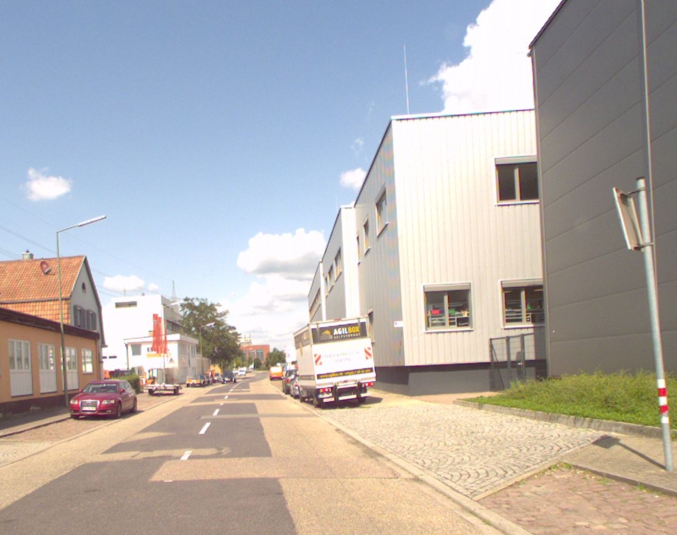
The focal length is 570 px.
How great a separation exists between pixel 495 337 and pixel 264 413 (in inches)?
389

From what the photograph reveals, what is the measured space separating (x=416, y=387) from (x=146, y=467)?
52.4ft

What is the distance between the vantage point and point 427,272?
23973 millimetres

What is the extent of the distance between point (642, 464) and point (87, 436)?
12580mm

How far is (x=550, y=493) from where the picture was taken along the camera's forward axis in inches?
266

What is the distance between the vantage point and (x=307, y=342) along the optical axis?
72.4 feet

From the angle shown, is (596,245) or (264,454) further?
(596,245)

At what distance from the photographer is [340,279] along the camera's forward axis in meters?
38.7

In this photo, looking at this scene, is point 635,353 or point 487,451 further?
point 635,353

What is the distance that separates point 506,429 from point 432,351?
11415mm

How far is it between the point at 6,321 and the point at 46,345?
14.4 feet

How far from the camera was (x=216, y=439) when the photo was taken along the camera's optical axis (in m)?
12.2

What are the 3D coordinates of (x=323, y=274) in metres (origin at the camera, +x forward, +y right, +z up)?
(54.27, -1.80, -0.81)

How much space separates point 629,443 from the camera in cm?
921

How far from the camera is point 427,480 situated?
7.63 m

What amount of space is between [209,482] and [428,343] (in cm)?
1693

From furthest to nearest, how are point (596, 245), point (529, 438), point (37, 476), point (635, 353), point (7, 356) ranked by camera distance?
point (7, 356) → point (596, 245) → point (635, 353) → point (529, 438) → point (37, 476)

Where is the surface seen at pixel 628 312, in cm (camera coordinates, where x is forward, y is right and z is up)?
(1475, 657, -116)

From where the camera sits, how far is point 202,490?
673 centimetres

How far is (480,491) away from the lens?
683 cm

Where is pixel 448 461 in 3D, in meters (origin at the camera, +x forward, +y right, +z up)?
(8.89, 1.64, -2.95)

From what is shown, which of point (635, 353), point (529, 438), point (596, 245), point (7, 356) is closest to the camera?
point (529, 438)

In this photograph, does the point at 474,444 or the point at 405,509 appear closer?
the point at 405,509
